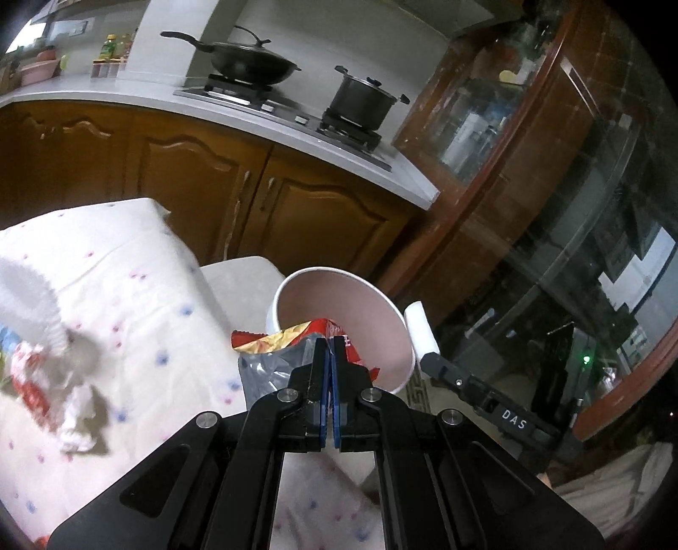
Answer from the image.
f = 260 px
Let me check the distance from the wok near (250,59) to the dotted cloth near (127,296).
806 mm
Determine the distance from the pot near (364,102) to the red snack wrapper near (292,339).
870 mm
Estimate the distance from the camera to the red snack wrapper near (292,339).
138 mm
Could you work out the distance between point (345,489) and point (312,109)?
1242 mm
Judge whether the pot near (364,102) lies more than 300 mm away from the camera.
yes
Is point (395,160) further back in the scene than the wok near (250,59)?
yes
